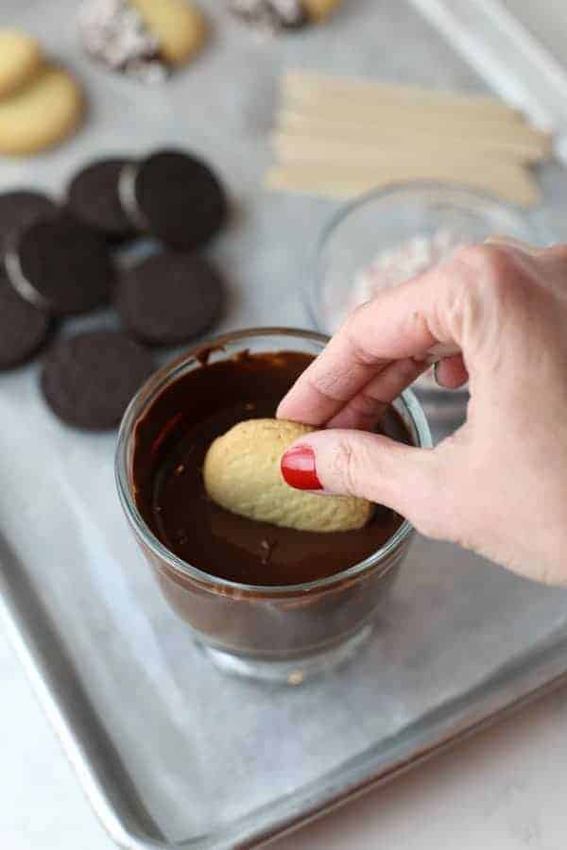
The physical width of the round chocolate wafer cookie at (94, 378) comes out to 41mm.
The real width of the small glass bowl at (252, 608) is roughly 96mm.
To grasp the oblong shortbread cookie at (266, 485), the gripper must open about 34mm.
